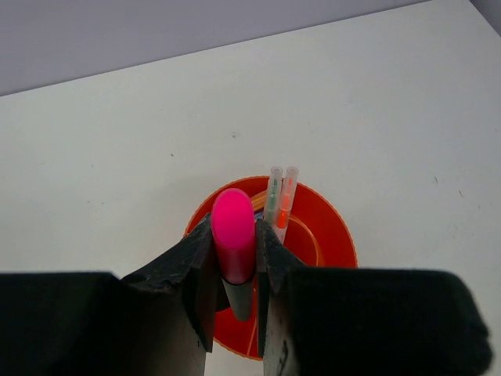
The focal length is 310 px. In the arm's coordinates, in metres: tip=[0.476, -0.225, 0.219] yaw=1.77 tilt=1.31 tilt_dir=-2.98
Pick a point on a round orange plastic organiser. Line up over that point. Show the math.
Round orange plastic organiser: at (314, 215)
Going straight down, the gripper lands at: (238, 225)
Error right in the image ≈ 0.082 m
Error up in the image ≈ 0.051 m
Image right, in the arm's axes = (cos(yaw), sin(yaw)) = (cos(1.77), sin(1.77)) = (-0.198, 0.980)
Image up, in the arm's axes = (-sin(yaw), cos(yaw)) = (-0.980, -0.198)
Move = error right × image right + error up × image up = 0.082 × (-0.198, 0.980) + 0.051 × (-0.980, -0.198) = (-0.066, 0.070) m
New position = tip + move = (0.476, -0.225) + (-0.066, 0.070) = (0.410, -0.155) m
Length of the move = √((-0.066)² + 0.070²) = 0.096 m
Already lined up (within 0.02 m)? 0.096 ≥ 0.02, so no
